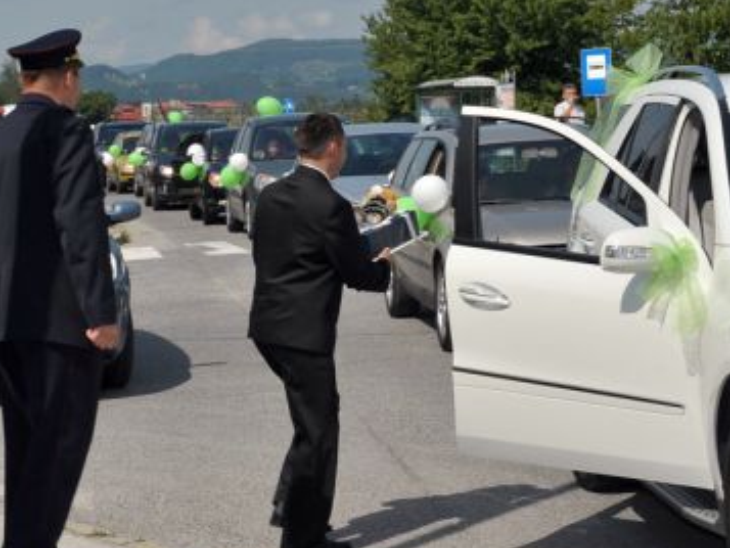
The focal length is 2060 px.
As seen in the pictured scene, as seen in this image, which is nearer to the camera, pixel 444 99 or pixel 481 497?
pixel 481 497

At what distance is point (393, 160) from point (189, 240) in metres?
8.22

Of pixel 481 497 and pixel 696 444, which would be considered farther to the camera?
pixel 481 497

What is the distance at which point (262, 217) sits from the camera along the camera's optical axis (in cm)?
828

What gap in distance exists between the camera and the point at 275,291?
8.13 m

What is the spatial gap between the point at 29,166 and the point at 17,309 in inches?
18.6

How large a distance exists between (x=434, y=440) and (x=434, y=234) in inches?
87.4

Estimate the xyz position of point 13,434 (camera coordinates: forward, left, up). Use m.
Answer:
(6.99, 1.19, -0.54)

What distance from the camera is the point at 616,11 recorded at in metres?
29.6

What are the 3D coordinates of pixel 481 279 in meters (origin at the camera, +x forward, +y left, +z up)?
(7.59, -0.43, -0.02)

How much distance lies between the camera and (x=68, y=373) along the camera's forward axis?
22.6 ft

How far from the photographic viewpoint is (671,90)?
8455 mm

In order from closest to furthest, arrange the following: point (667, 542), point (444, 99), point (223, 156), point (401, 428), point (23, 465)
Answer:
point (23, 465) < point (667, 542) < point (401, 428) < point (223, 156) < point (444, 99)

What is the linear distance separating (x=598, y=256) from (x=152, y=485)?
3355mm

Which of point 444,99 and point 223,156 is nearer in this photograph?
point 223,156

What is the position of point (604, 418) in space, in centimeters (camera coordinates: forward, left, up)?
(729, -85, -51)

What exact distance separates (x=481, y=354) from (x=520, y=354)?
170 millimetres

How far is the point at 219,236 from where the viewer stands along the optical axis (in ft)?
103

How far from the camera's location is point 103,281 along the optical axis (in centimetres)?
677

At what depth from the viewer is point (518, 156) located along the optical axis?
51.4 feet

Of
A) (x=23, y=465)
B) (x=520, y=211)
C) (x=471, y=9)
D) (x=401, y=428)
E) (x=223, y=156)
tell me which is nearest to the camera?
(x=23, y=465)

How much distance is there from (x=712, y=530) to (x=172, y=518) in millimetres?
2824

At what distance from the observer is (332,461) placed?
810cm
